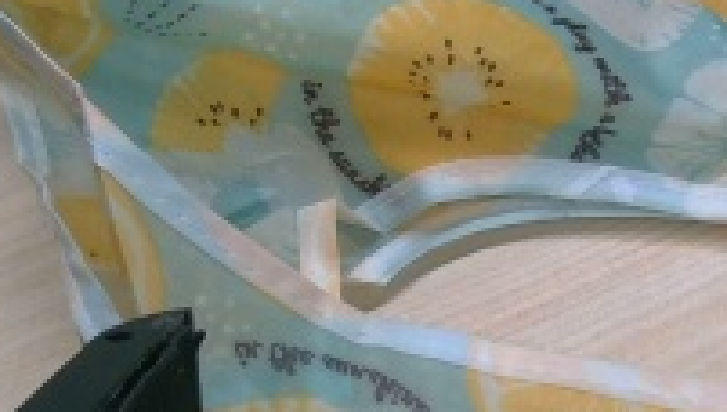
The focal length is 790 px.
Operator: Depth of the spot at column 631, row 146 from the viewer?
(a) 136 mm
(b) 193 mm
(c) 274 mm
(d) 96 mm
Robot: b
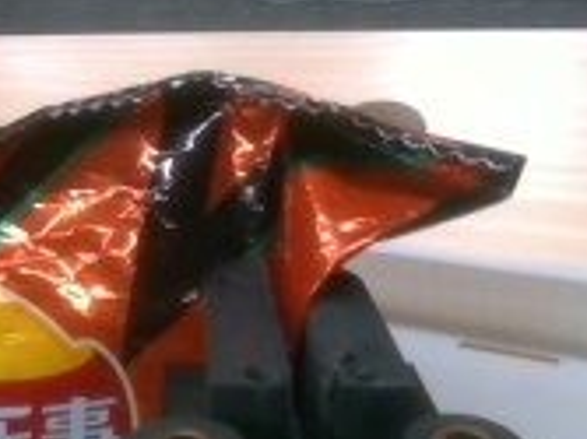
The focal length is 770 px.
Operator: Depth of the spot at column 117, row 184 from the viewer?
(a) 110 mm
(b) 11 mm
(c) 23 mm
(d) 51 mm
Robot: a
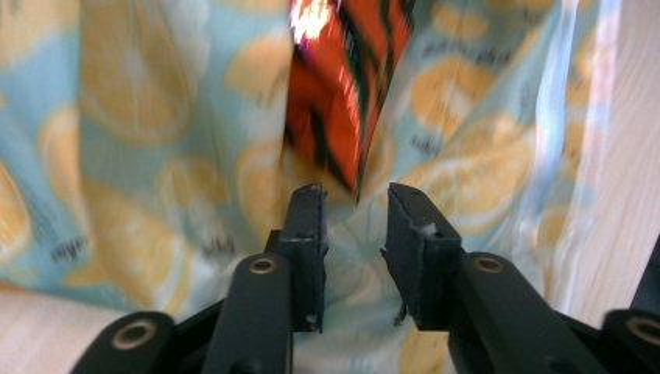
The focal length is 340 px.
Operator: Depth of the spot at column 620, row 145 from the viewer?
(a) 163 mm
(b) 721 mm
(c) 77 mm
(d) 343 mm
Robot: a
